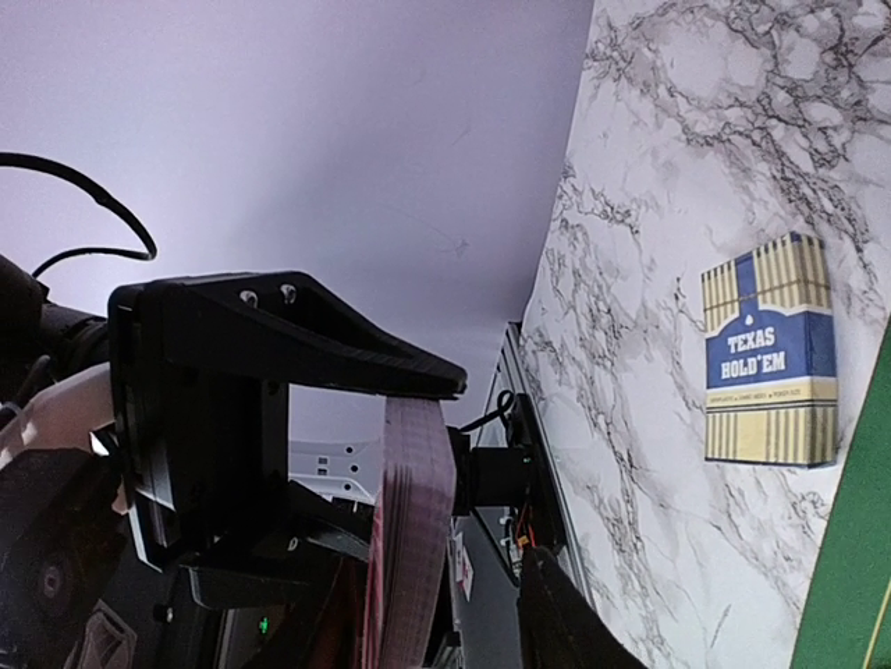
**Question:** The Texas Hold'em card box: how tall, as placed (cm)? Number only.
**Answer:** 2.1

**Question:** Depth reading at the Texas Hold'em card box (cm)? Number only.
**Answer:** 15.8

